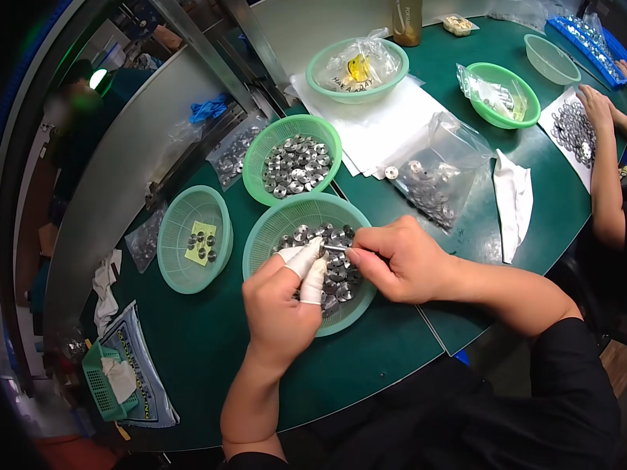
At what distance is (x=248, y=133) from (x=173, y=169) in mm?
180

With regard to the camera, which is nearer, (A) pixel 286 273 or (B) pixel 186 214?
(A) pixel 286 273

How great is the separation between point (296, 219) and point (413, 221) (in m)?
0.189

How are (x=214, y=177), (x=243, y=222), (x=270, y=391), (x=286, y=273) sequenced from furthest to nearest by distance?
(x=214, y=177) > (x=243, y=222) > (x=270, y=391) > (x=286, y=273)

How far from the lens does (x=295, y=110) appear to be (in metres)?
0.445

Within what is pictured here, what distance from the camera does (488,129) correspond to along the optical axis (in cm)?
32.8

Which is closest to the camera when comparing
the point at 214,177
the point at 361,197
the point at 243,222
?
the point at 361,197

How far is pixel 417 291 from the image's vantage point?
21.2cm

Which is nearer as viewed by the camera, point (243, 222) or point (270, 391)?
point (270, 391)

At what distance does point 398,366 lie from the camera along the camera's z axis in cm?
29.8

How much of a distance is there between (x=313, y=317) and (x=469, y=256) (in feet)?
0.831

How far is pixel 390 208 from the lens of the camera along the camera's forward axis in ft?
1.177

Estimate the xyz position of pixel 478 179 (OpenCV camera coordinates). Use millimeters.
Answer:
(266, -94, 318)

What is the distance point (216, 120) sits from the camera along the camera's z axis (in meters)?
0.430

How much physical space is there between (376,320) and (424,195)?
7.81 inches

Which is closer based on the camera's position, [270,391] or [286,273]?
[286,273]

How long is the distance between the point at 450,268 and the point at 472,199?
170 mm

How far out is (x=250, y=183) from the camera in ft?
1.240

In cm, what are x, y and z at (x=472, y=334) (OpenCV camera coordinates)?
(23.2, 15.0, 27.7)

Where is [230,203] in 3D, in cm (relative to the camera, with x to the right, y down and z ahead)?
(-16.0, -5.9, 44.2)

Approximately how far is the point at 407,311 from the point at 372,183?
205 mm

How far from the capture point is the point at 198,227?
0.451 m

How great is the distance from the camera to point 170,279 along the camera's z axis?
381 millimetres
